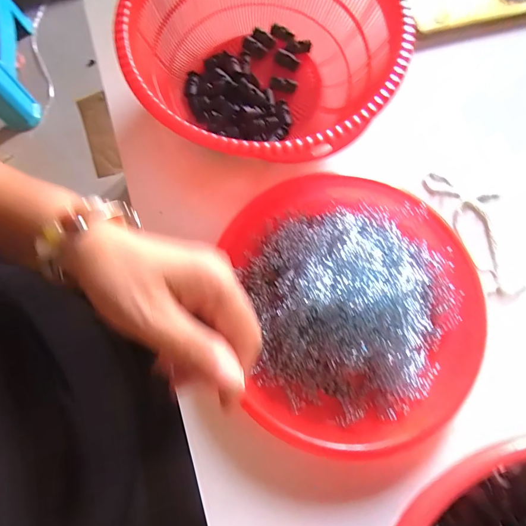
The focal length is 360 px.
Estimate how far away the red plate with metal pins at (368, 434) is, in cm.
29.9
